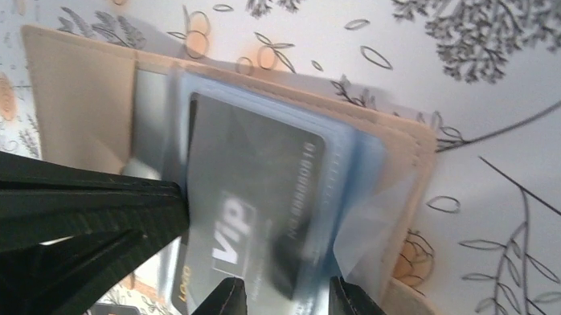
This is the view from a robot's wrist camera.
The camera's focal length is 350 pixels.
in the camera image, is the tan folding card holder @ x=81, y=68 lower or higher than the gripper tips higher
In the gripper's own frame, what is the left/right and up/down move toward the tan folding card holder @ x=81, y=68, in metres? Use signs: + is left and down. 0.088, -0.050
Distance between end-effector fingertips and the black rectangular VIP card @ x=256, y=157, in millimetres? 40
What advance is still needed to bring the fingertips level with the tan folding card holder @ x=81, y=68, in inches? 2.8
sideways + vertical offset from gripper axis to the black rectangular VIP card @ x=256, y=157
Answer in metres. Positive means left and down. 0.011, -0.033
